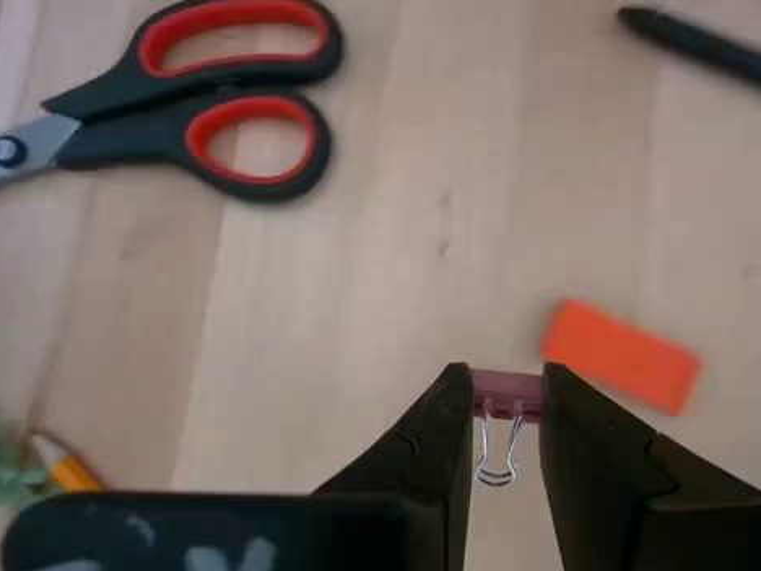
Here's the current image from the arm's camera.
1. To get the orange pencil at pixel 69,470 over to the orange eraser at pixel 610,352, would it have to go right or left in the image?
right
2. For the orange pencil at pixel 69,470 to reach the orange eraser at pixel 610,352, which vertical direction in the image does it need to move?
up
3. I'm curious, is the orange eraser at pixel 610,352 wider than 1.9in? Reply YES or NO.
NO
